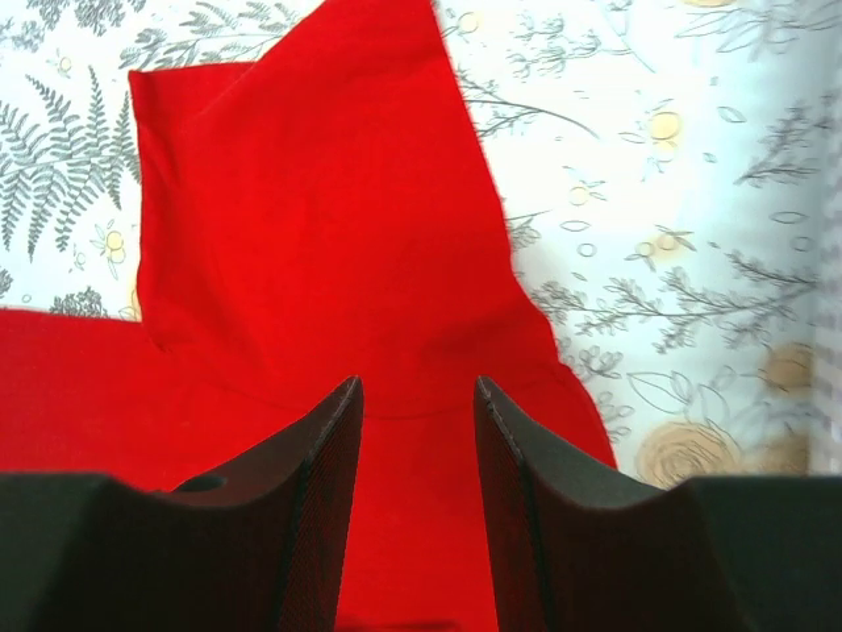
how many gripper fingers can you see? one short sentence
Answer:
Two gripper fingers are visible.
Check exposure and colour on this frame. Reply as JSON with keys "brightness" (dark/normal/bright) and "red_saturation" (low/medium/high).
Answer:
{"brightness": "bright", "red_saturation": "high"}
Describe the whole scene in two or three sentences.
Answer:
A bright red piece of fabric, likely a garment, is spread out on a white surface printed with grey leaves, ferns and small yellowish flowers. The dark gripper fingers reach in from the bottom of the frame, over the red fabric. A blurry pale strip runs along the right edge.
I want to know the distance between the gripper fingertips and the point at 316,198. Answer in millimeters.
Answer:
128 mm.
